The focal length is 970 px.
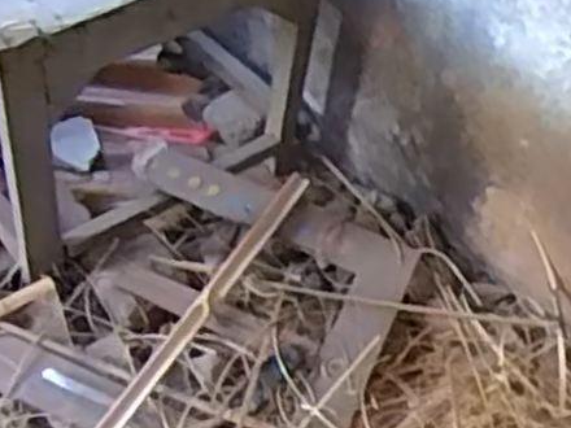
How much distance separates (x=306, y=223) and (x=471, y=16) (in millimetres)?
347

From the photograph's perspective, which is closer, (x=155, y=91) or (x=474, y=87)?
(x=474, y=87)

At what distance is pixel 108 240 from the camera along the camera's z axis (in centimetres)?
126.3

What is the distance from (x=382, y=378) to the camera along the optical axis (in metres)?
1.207

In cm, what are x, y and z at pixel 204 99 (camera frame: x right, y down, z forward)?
(-12.5, -17.7, 149.4)

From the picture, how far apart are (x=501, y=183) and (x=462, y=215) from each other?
0.094 meters

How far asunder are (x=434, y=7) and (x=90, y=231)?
0.518m

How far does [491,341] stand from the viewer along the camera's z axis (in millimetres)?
1218

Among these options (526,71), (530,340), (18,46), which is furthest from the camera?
(530,340)

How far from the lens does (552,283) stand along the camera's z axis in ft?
4.082

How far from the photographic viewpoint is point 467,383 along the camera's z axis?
3.900 feet

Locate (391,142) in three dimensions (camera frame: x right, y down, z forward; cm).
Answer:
(14.6, -10.0, 133.8)

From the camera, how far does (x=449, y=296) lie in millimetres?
1260

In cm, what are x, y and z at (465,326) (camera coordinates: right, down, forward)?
(22.7, 14.2, 123.6)

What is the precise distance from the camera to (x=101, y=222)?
127.1cm

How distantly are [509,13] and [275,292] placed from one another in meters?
0.450

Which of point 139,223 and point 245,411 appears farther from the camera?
point 139,223

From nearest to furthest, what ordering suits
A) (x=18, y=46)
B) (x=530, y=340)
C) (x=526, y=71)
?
(x=18, y=46) < (x=526, y=71) < (x=530, y=340)

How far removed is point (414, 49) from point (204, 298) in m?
0.407

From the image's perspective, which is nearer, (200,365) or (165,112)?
(200,365)

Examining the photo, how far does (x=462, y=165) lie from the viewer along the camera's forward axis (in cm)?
125.5

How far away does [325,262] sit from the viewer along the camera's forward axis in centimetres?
127.7

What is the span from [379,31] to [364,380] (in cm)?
44.5
